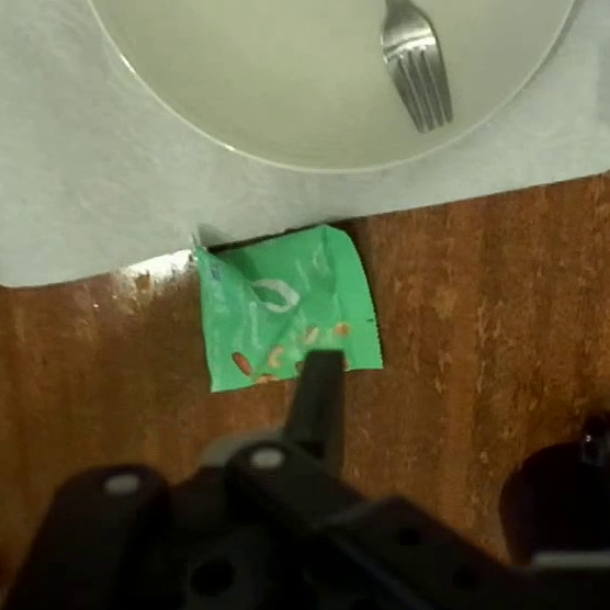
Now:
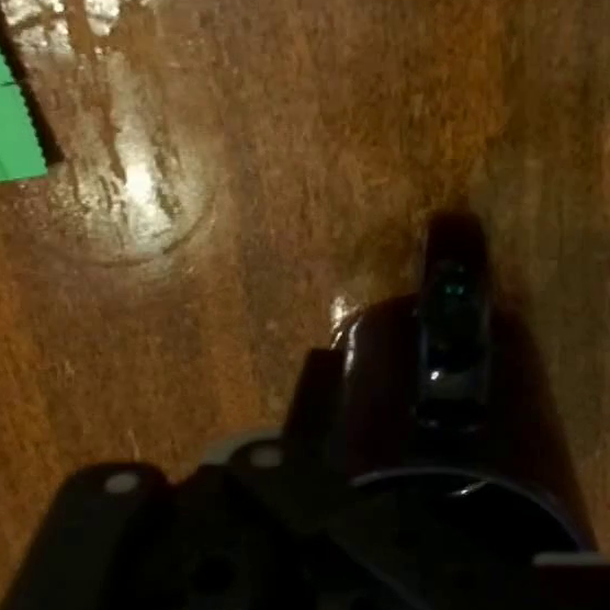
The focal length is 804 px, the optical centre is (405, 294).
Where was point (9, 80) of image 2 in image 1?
[372, 318]
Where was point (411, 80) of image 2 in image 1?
[587, 333]
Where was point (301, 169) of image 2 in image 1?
[518, 373]
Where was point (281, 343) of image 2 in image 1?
[486, 465]
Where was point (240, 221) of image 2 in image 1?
[478, 397]
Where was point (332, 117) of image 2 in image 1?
[541, 348]
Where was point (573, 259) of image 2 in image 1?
out of view
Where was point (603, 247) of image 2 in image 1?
out of view
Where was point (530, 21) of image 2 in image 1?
out of view
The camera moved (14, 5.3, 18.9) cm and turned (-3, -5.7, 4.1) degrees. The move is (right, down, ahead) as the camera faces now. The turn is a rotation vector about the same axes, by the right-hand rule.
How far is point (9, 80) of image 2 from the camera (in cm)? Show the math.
Match in image 1: (372, 318)
Lens distortion: small
Corrected for the turn = (372, 318) rotated by (3, 5.7, -4.1) degrees = (452, 275)
Disparity in x = 452 - 9 = 443 px
Pixels from centre = 452 - 405 = 47 px
Depth = (focal length × move right - pixels from centre × move ahead) / disparity = (804 × 14 - 47 × 18.9) / 443 = (11256 - 888.3) / 443 = 10367.7 / 443 = 23.4 cm
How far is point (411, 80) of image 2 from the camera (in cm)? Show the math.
Match in image 1: (587, 333)
Lens distortion: small
Corrected for the turn = (587, 333) rotated by (3, 5.7, -4.1) degrees = (674, 275)
Disparity in x = 674 - 411 = 263 px
Pixels from centre = 674 - 405 = 269 px
Depth = (focal length × move right - pixels from centre × move ahead) / disparity = (804 × 14 - 269 × 18.9) / 263 = (11256 - 5084.1) / 263 = 6171.9 / 263 = 23.5 cm
